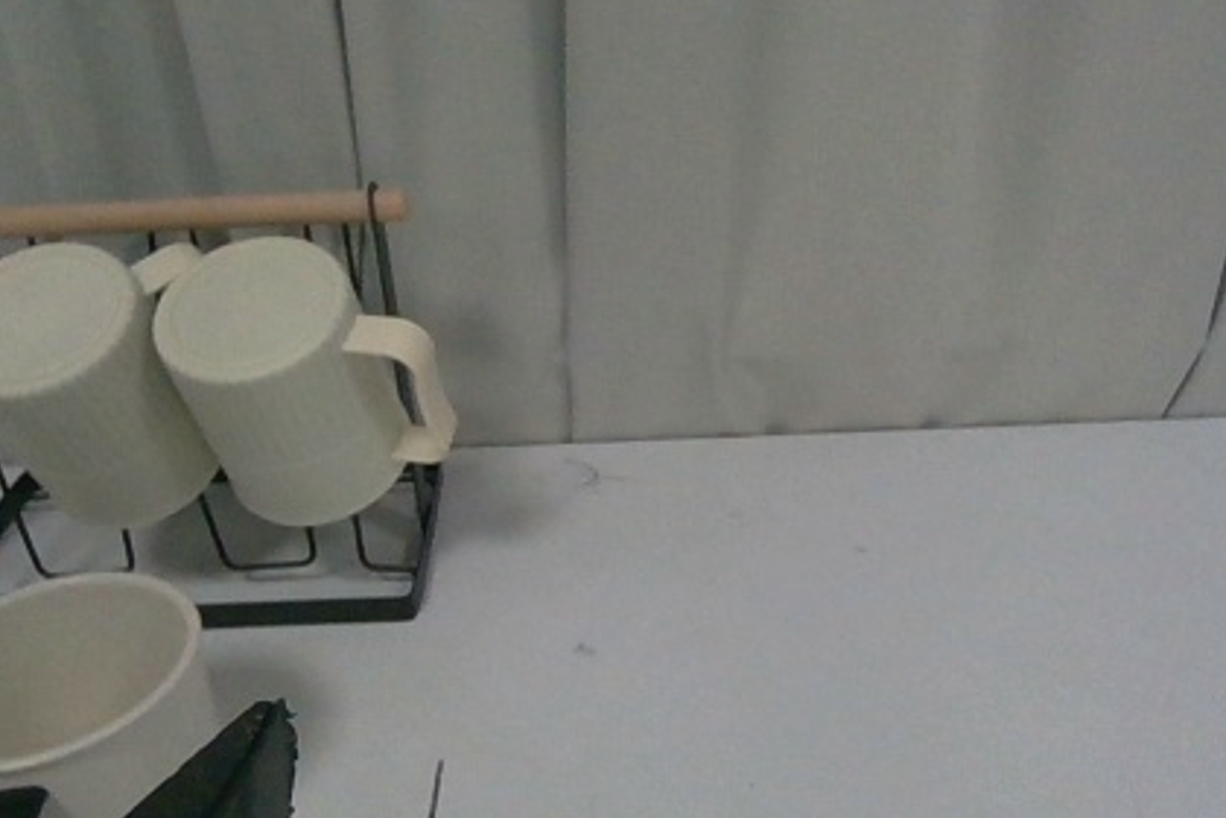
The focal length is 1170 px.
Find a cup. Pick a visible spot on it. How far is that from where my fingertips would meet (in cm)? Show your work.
Where the fingertips would meet: pixel (717, 708), depth ≈ 10.0 cm
Cup: pixel (278, 360), depth ≈ 42.3 cm
Forward = object depth − fingertip depth = 42.3 − 10.0 = 32.3 cm
Right of the fingertips ≈ -13.4 cm
Down from the fingertips ≈ -5.4 cm
Distance = √(forward² + right² + down²) = √(32.3² + (-13.4)² + (-5.4)²) = 35.4 cm
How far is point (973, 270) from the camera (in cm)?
58.8
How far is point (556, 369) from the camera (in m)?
0.616
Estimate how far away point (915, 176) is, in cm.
55.4
